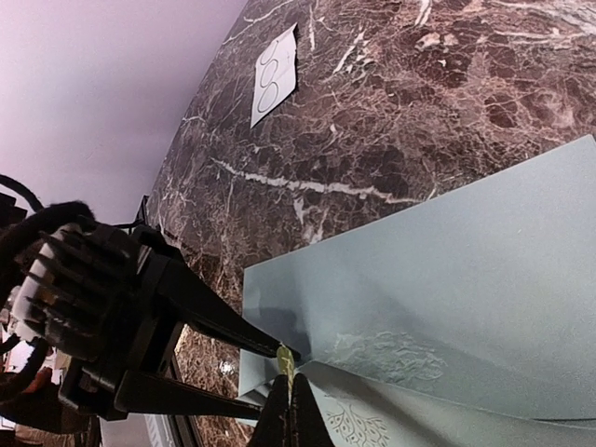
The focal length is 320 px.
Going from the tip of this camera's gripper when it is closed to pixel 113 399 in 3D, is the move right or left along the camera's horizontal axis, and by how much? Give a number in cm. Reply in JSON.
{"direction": "left", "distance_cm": 8.5}

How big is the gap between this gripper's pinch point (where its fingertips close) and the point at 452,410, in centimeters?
6.2

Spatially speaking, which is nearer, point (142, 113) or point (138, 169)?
point (142, 113)

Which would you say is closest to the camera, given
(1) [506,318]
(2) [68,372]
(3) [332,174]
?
(1) [506,318]

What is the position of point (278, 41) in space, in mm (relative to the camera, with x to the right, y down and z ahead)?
(-11, -194, 302)

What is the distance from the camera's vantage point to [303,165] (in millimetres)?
211

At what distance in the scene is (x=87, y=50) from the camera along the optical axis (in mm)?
450

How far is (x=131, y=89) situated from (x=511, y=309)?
2.105ft

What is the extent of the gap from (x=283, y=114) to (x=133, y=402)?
0.750ft

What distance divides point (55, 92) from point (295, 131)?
0.537 m

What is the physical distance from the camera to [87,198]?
0.599 meters

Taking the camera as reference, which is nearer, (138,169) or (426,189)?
(426,189)

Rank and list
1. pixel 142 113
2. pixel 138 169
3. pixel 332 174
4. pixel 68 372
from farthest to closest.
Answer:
pixel 138 169 > pixel 142 113 > pixel 332 174 > pixel 68 372

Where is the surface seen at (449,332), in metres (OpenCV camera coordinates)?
(0.061, 0.041, 0.106)

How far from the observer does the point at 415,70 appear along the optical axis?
0.502 ft

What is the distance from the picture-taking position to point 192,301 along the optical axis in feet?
0.459

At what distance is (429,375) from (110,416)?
0.477 feet

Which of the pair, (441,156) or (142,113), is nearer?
(441,156)

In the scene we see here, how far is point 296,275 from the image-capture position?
18.5cm

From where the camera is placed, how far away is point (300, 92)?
24.3 centimetres

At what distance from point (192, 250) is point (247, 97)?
0.575 feet

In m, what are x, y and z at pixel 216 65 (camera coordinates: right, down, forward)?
(-0.126, -0.273, 0.495)

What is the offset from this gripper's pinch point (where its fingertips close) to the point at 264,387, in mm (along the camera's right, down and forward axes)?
(-15, 45, 79)

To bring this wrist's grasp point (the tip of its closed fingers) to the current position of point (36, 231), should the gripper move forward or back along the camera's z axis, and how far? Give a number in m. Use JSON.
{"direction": "back", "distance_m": 0.034}

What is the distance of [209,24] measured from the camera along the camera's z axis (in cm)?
51.2

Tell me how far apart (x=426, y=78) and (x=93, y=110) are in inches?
23.48

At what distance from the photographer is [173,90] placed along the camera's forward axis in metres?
0.553
